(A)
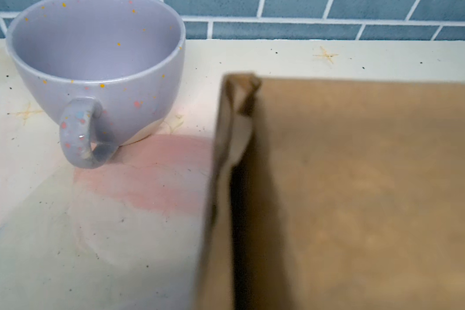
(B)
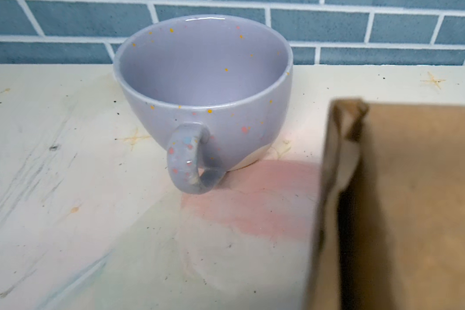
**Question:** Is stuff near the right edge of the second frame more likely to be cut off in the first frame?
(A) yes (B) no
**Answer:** (B) no

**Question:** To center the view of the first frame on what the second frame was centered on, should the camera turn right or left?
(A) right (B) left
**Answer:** (B) left

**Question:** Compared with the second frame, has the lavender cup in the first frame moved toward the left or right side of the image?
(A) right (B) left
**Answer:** (B) left

